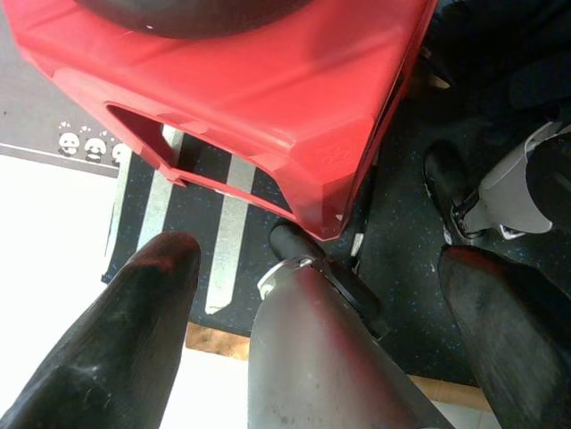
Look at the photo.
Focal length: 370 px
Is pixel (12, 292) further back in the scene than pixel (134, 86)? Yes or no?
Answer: yes
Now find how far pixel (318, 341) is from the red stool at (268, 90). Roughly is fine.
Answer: 14 centimetres
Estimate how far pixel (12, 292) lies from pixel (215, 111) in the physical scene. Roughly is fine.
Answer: 80 centimetres
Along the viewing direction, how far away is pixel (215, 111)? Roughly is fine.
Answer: 21 centimetres
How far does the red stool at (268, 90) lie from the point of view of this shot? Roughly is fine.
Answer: 21 centimetres
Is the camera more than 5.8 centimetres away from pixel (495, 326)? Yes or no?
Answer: yes
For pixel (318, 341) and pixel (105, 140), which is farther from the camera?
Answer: pixel (105, 140)
